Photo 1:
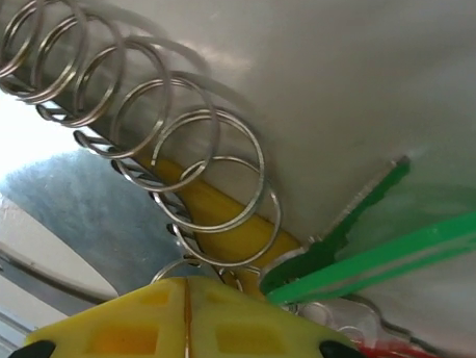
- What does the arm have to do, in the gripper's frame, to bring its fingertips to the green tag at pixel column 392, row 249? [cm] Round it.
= right by 4, up by 2 and back by 1
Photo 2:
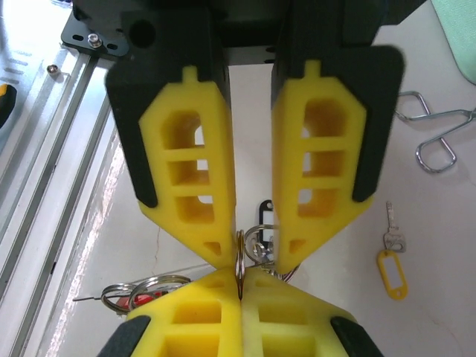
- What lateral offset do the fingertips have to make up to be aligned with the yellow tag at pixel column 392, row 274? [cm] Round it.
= right by 15
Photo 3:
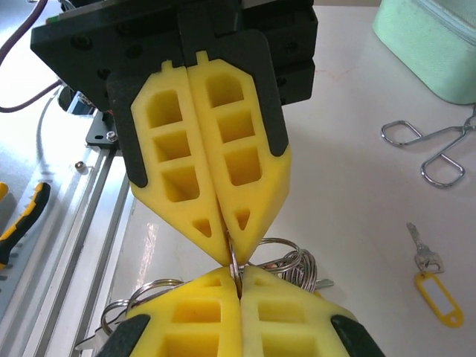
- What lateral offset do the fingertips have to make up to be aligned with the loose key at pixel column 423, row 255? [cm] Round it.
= right by 18
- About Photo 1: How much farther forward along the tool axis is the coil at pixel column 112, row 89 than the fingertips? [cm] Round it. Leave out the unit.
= 1
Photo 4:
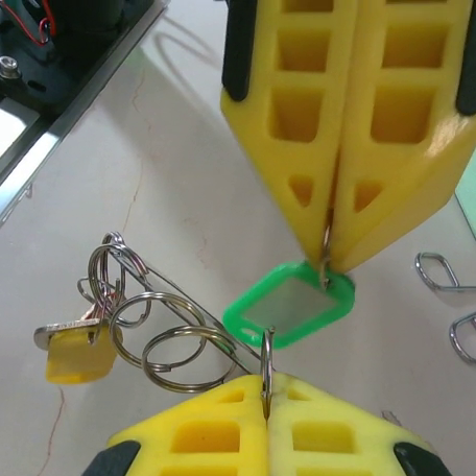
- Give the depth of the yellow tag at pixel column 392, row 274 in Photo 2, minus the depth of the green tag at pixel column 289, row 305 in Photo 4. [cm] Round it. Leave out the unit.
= 19
